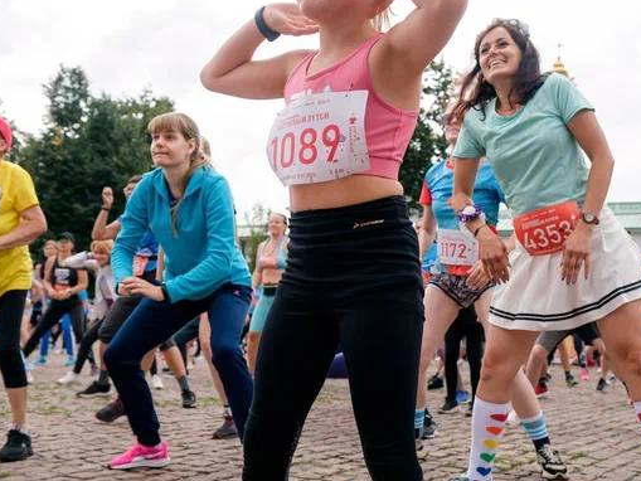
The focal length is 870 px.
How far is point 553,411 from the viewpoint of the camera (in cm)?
979

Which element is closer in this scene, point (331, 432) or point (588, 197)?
point (588, 197)

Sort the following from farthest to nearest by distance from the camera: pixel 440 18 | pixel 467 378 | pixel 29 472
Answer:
pixel 467 378
pixel 29 472
pixel 440 18

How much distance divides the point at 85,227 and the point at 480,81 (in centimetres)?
4209

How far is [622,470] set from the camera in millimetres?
5847

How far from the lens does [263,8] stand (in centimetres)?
297

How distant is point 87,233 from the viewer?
145 ft

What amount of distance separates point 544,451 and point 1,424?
4670 millimetres

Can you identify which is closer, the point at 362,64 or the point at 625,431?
the point at 362,64

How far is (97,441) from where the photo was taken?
22.2 ft

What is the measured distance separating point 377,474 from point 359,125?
999 mm

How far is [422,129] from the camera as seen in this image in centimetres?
3382

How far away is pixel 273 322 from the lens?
257 centimetres

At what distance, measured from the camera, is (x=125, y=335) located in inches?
209

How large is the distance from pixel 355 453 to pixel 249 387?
1.33 meters

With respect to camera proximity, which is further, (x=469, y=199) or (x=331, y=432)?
(x=331, y=432)

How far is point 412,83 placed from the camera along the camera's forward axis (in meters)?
2.55

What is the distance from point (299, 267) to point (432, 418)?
571cm

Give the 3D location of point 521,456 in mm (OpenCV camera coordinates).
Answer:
(1483, 1588, 6290)

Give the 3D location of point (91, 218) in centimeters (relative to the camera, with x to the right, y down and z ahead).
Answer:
(-1159, -109, 4433)

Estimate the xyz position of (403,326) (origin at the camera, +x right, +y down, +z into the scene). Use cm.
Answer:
(23, 24, 242)

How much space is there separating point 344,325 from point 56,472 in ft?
11.9

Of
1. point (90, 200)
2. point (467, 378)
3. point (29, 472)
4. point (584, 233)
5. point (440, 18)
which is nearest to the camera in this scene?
point (440, 18)
